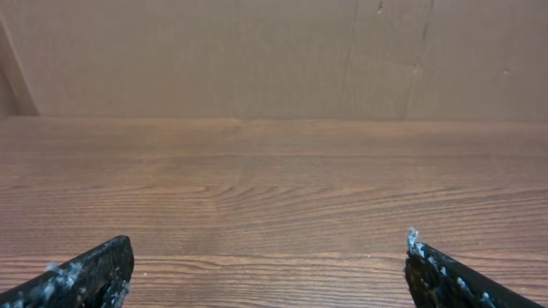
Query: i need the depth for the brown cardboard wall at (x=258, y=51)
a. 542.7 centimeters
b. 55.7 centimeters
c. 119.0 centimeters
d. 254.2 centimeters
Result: b
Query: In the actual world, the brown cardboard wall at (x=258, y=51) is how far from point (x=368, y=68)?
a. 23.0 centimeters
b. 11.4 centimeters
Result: a
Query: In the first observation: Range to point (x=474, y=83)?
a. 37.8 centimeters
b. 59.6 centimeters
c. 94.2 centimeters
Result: b
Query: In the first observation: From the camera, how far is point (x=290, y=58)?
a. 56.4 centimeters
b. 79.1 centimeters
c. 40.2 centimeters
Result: a
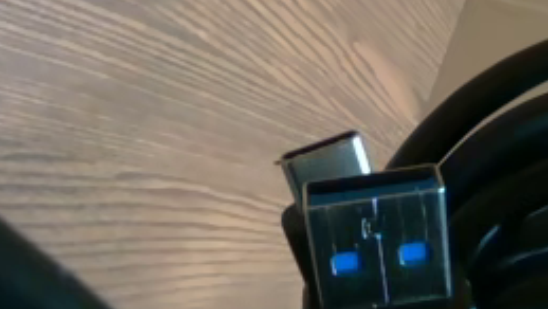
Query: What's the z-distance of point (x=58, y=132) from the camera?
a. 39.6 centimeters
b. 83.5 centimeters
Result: a
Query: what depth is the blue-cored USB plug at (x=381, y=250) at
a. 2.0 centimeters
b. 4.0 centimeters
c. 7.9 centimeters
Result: c
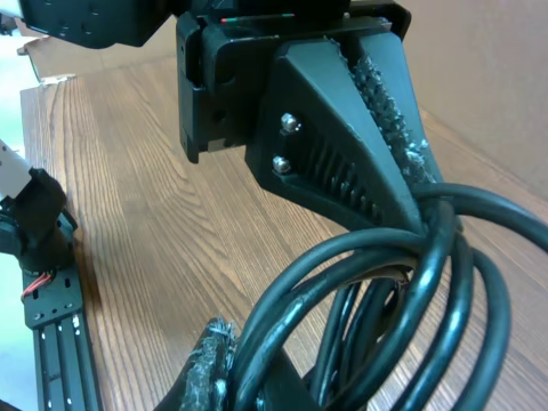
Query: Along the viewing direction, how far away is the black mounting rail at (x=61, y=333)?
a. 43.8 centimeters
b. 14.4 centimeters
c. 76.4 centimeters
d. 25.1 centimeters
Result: a
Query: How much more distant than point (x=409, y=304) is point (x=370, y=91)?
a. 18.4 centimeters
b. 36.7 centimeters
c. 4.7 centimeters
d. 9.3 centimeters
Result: c
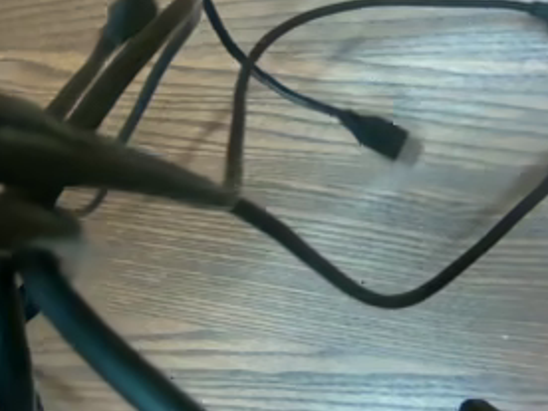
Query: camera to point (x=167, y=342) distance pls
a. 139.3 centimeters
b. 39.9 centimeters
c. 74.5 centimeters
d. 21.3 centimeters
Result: b
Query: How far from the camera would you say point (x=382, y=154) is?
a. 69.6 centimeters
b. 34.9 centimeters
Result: b
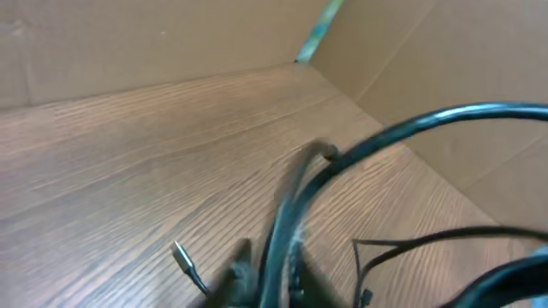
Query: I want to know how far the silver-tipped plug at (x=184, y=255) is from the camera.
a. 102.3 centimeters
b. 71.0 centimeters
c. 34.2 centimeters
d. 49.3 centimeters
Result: c
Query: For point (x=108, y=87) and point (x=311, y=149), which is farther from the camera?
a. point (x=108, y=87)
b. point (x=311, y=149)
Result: b
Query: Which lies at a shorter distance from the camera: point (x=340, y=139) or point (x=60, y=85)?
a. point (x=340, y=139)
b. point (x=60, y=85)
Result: b
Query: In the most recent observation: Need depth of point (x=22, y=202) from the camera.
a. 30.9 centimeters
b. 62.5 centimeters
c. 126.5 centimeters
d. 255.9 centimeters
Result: a
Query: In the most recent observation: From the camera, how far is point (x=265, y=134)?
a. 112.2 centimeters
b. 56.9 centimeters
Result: b
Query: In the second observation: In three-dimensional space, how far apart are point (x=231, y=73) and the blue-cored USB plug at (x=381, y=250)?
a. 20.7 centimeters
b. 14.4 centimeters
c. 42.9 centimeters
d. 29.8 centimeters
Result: c
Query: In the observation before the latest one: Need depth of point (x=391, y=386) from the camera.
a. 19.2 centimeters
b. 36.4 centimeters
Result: b
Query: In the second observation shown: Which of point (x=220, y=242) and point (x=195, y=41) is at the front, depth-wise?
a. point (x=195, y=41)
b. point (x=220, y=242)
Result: a
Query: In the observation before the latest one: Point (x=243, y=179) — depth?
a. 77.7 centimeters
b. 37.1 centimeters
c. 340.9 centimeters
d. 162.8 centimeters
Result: b
